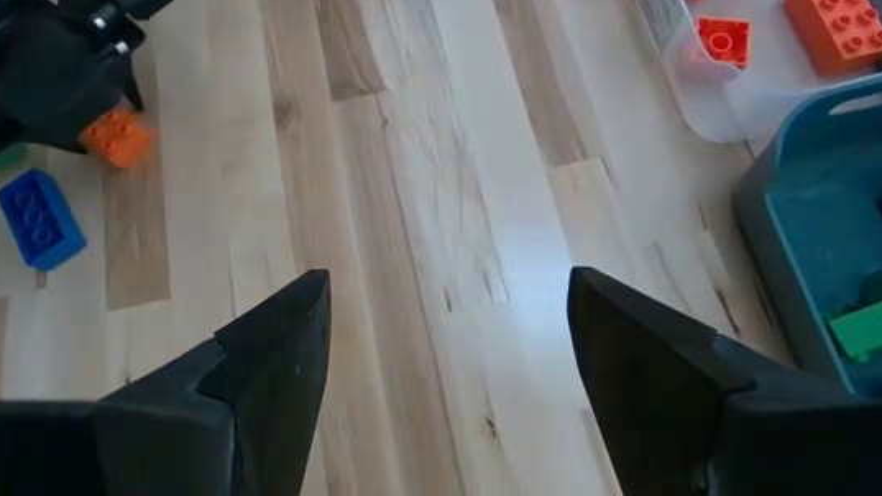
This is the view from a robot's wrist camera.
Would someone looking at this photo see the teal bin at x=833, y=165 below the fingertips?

No.

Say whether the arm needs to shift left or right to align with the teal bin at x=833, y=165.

Right.

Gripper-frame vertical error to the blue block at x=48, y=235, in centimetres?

Down by 9.0 centimetres.

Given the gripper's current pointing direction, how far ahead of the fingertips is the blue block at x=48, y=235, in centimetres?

23.1 centimetres.

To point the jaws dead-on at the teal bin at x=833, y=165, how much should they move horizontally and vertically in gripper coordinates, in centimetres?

Right by 26.4 centimetres, then down by 3.7 centimetres.

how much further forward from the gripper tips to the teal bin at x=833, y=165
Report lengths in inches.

8.7 inches.

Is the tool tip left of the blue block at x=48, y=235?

No.

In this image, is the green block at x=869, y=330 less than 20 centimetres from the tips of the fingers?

No.

